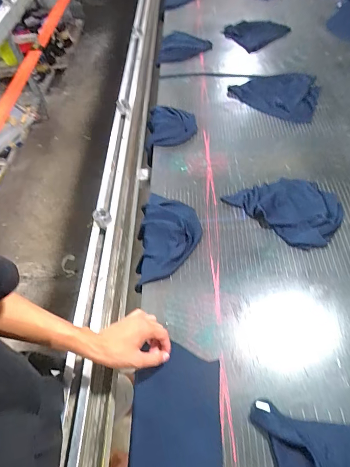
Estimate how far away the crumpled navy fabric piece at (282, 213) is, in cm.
73.3
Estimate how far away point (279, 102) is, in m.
1.00
